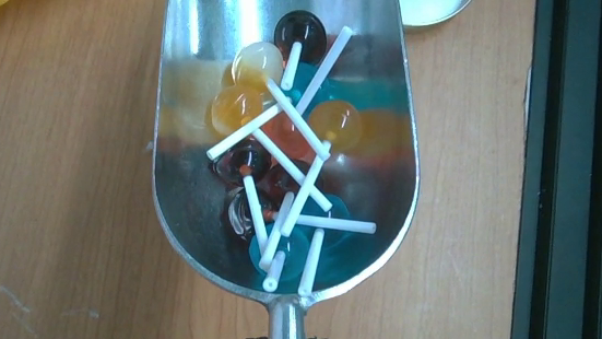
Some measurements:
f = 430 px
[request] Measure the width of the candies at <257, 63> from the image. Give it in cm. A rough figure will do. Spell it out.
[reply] two centimetres
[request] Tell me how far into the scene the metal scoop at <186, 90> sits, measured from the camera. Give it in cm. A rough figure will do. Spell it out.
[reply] fifteen centimetres
